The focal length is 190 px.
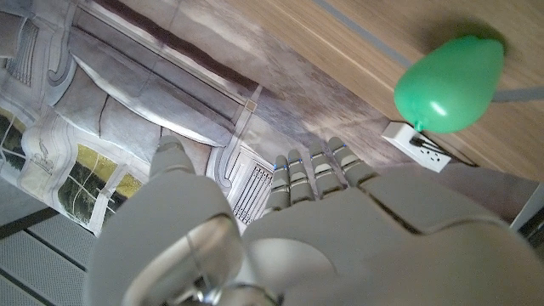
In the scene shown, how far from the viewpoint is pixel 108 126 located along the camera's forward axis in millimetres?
593

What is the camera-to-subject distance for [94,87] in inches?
23.23

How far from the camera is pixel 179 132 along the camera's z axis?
1.862 feet

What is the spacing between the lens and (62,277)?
1095mm

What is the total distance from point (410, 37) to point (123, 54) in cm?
70.9

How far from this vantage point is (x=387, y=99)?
406 mm

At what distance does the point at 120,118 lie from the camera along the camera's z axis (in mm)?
579

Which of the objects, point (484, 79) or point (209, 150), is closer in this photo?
point (484, 79)

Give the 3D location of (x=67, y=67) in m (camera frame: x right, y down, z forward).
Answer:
(-0.641, -0.266, 0.606)

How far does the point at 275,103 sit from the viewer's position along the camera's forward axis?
0.52 metres

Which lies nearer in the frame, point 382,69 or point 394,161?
point 382,69

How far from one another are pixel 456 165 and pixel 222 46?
28.02 inches

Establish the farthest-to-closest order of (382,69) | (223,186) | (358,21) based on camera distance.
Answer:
1. (223,186)
2. (382,69)
3. (358,21)

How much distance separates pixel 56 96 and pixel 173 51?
17.59 inches

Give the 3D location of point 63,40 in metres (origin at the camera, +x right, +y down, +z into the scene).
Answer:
(-0.634, -0.335, 0.587)

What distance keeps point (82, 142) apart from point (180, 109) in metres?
0.40

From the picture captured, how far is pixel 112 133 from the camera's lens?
1.983 feet

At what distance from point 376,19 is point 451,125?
0.14 metres

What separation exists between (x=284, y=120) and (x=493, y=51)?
39.7cm

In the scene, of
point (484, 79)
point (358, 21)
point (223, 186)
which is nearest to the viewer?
point (484, 79)

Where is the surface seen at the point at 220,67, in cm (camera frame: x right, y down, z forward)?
(-13.3, -23.4, 53.2)

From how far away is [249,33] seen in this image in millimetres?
519
